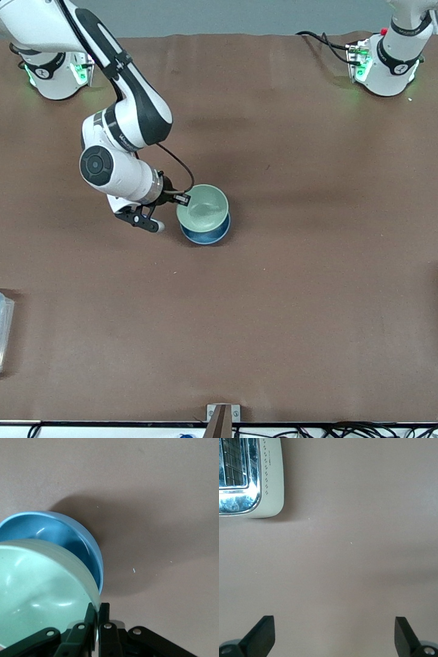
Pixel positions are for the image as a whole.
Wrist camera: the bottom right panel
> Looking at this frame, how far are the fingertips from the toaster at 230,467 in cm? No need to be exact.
42 cm
